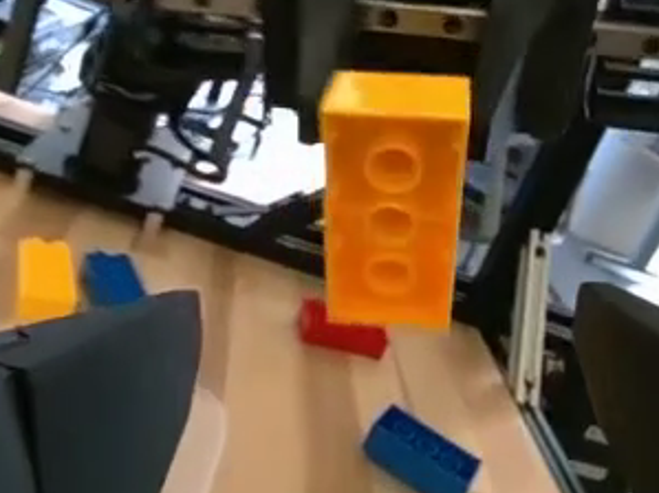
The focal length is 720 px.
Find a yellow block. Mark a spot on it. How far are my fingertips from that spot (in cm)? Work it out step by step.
Where the fingertips would meet: at (389, 318), depth ≈ 11.0 cm
Yellow block: at (395, 199), depth ≈ 16.2 cm
Ahead = object depth - fingertip depth = 16.2 - 11.0 = 5.2 cm
Right of the fingertips ≈ 0.6 cm
Down from the fingertips ≈ -1.8 cm
Straight-line distance = sqrt(ahead^2 + right^2 + down^2) = sqrt(5.2^2 + 0.6^2 + (-1.8)^2) = 5.5 cm
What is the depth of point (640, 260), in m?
4.118
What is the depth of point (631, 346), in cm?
8.9
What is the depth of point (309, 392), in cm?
47.2
